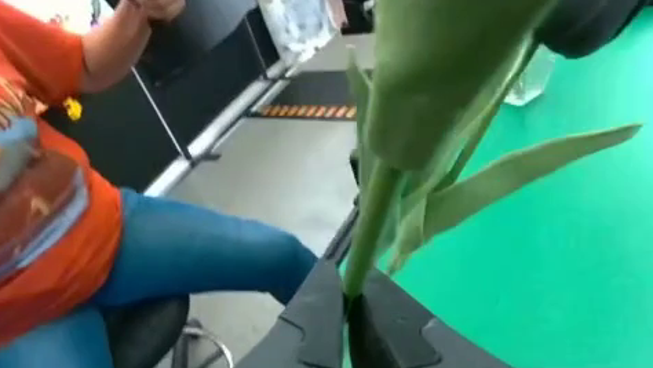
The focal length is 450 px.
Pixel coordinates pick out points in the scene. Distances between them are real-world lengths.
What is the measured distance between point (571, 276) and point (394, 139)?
0.35 meters

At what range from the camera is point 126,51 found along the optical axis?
31.27 inches

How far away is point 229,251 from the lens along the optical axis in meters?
0.86

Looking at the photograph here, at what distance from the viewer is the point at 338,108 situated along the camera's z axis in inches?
94.40

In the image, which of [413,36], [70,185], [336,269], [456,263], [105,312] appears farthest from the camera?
[105,312]

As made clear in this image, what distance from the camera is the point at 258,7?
2.79 metres

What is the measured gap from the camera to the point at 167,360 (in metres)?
1.34

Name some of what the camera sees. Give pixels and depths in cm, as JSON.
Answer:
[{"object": "stem", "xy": [374, 210], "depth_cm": 8.6}]

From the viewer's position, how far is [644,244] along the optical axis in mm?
368

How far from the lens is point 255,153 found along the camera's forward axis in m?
2.29

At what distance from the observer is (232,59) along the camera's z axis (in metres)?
2.69

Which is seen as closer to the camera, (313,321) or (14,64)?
(313,321)

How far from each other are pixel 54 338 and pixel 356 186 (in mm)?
1317

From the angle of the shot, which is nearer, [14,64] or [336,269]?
[336,269]

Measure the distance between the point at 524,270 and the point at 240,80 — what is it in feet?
8.49

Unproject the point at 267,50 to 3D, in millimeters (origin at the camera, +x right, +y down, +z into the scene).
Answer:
(-386, -868, 2941)

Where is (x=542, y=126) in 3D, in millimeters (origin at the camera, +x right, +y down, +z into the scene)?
(244, -65, 522)

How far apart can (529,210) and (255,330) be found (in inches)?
46.49
